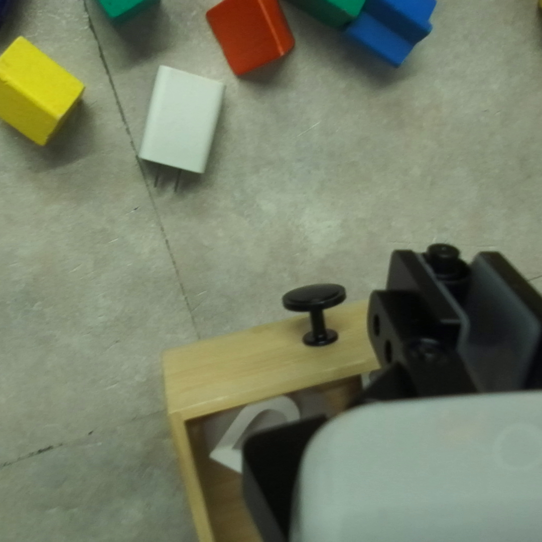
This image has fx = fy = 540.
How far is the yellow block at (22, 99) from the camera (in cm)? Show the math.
Actual span: about 4.1 cm
Edges: (6, 122), (53, 60)
Span in pixels = sqrt((53 - 6)^2 + (122 - 60)^2) = 78 px
Distance = focal length * actual span / span in pixels = 540 * 4.1 / 78 = 28.4 cm
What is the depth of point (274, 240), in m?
0.363
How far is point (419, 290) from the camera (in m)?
0.132
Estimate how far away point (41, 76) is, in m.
0.279
